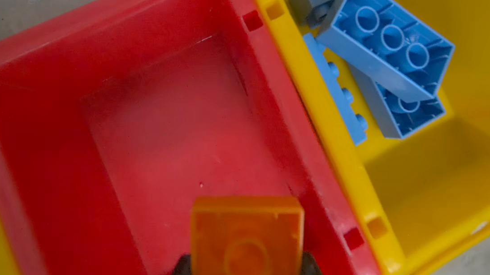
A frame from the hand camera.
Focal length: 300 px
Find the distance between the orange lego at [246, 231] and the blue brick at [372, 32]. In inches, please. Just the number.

4.5

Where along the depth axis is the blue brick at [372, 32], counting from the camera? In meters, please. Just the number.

0.152

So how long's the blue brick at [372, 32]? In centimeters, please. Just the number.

6.7

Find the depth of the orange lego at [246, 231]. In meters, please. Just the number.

0.084

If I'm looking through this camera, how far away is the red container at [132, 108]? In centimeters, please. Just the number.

19.0

